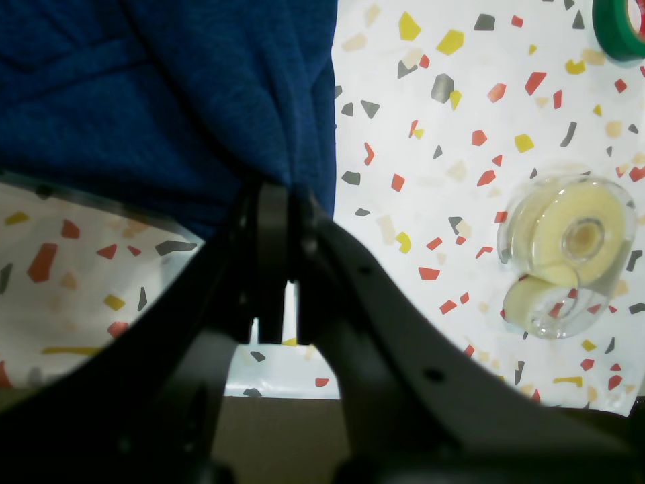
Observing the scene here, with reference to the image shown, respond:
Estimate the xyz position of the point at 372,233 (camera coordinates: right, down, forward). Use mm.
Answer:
(28, -5, 214)

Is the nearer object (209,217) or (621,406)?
(209,217)

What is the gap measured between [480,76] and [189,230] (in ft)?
0.582

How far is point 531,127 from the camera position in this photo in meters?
0.229

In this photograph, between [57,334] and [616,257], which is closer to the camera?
[57,334]

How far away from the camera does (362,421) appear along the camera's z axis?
7.2cm

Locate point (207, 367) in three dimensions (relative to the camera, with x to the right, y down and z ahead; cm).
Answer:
(-2.3, 2.5, 7.0)

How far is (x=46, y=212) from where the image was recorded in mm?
161

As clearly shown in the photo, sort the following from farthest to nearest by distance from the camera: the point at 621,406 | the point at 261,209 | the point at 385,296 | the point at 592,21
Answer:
the point at 621,406, the point at 592,21, the point at 261,209, the point at 385,296

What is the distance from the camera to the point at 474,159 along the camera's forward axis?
22.3cm

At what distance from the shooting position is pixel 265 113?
0.124 meters

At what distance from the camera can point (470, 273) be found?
240 millimetres

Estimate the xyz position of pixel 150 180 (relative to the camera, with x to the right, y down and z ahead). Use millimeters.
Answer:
(-73, -26, 148)

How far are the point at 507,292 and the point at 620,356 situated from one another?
0.405ft

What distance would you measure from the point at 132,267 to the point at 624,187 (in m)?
0.306

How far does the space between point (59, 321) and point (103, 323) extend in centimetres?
2.0

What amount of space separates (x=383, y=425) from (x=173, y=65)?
140 millimetres

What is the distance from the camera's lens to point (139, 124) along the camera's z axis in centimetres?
14.5

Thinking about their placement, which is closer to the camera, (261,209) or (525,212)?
(261,209)

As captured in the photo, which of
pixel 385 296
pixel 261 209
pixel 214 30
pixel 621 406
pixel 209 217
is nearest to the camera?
pixel 385 296

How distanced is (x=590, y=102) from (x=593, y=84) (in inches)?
0.40

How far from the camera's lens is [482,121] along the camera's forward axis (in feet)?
0.718

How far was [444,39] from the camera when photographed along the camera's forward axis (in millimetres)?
201
